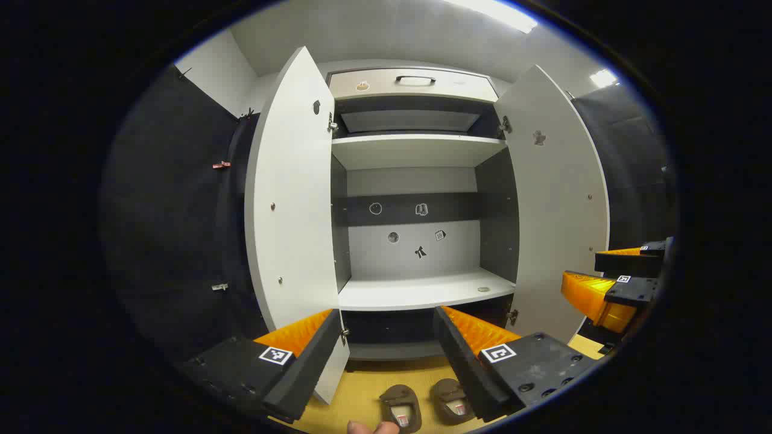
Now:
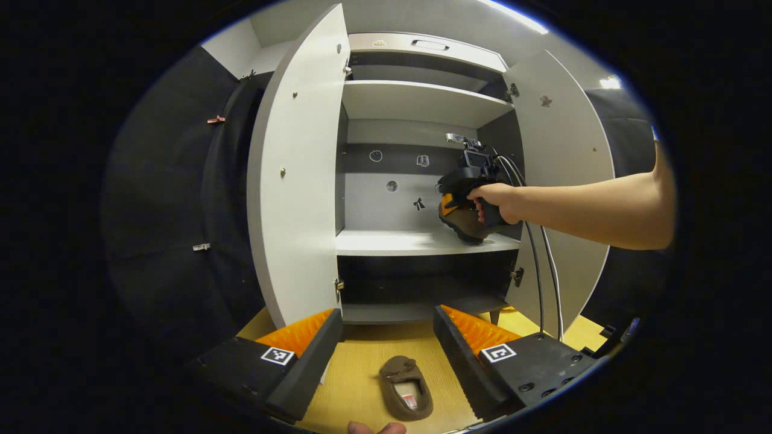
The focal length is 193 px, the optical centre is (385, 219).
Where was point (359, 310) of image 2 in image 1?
[365, 349]
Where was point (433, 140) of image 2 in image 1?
[430, 187]
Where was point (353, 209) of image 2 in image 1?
[358, 262]
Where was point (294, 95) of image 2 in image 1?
[272, 209]
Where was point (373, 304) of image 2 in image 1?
[377, 347]
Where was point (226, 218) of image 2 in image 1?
[241, 261]
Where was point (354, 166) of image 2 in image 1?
[356, 220]
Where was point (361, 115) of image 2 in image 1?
[357, 166]
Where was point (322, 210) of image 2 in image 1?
[322, 282]
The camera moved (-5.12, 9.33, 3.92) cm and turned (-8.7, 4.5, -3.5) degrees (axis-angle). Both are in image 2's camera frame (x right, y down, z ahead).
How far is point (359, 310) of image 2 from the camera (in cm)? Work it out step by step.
Match in image 1: (365, 349)
Lens distortion: too large to triangulate
Estimated depth ≈ 44.1 cm
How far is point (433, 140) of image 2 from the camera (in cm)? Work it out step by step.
Match in image 1: (430, 187)
Lens distortion: too large to triangulate
Estimated depth ≈ 64.7 cm
